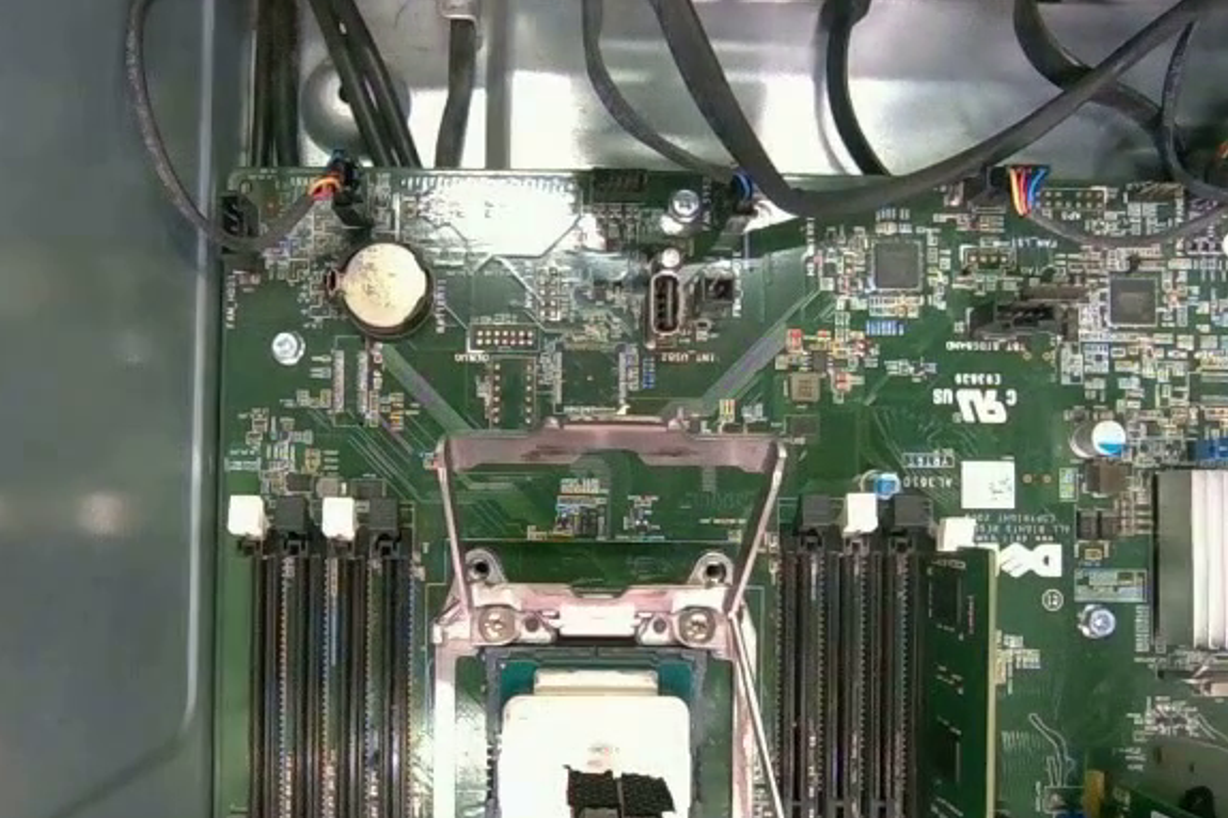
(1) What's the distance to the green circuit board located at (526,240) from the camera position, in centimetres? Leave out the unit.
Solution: 20.5
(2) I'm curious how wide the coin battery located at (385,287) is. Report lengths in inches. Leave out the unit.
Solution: 0.9
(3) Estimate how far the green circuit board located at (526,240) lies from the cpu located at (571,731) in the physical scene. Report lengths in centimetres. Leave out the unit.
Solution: 11.5
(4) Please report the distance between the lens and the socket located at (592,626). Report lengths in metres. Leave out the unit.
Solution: 0.198
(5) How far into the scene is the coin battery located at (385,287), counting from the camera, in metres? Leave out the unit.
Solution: 0.198
